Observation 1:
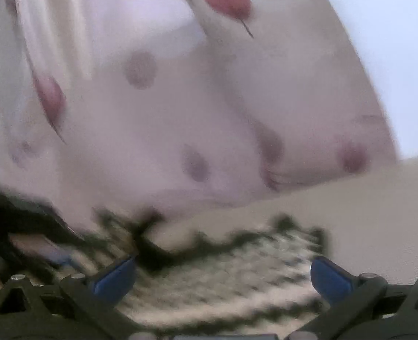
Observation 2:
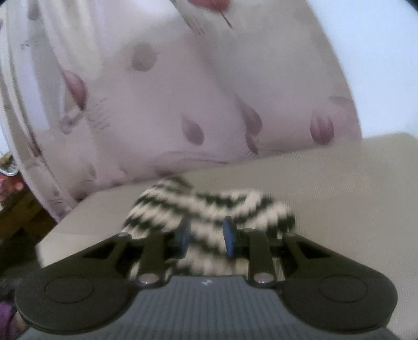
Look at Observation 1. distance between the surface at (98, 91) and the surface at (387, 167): 59 cm
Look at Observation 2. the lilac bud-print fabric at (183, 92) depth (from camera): 41 cm
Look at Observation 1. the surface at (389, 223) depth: 28 cm
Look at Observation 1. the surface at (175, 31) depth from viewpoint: 46 cm
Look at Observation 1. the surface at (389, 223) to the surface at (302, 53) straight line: 30 cm
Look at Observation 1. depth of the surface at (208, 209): 56 cm
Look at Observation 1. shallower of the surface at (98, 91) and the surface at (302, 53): The surface at (302, 53)
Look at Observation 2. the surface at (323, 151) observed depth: 34 cm
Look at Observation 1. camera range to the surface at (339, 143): 45 cm
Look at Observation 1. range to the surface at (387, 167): 43 cm
